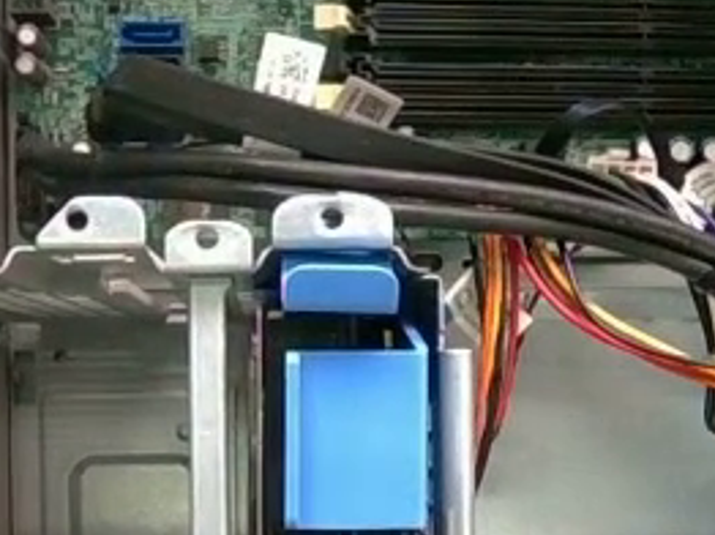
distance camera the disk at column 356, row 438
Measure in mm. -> about 154 mm
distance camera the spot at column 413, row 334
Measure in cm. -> about 16.6 cm
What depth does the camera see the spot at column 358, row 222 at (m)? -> about 0.155 m
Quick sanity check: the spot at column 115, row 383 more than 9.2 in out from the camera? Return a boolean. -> true
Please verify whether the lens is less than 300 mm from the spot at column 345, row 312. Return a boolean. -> true
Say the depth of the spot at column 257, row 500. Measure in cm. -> about 15.9 cm
